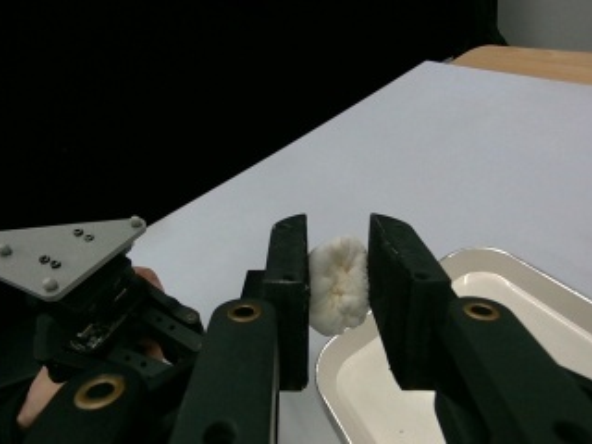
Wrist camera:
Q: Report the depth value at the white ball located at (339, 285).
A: 9.0 cm
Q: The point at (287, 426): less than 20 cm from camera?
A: No
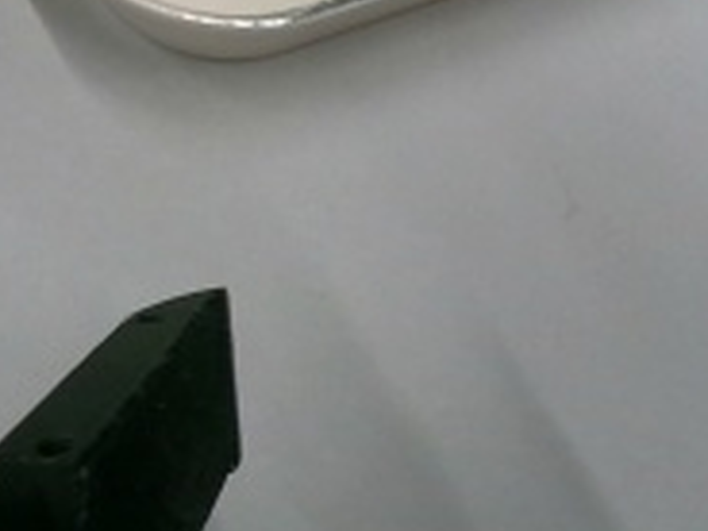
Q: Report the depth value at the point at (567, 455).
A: 13.6 cm
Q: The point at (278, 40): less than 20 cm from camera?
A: Yes
